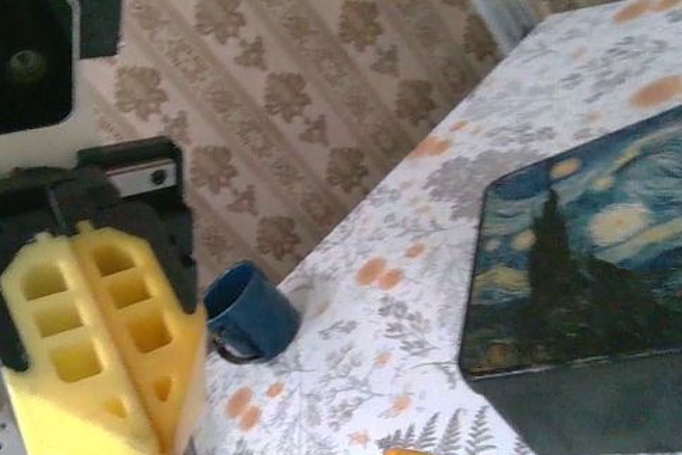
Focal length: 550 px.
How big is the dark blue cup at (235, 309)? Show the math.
True size ≈ 11.6 cm
Endpoints: (210, 284), (279, 353)
Size in pixels = √((279 - 210)² + (353 - 284)²) = 98 px
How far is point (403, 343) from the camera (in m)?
0.482
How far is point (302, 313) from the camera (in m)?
0.637
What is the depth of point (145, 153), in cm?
18.7
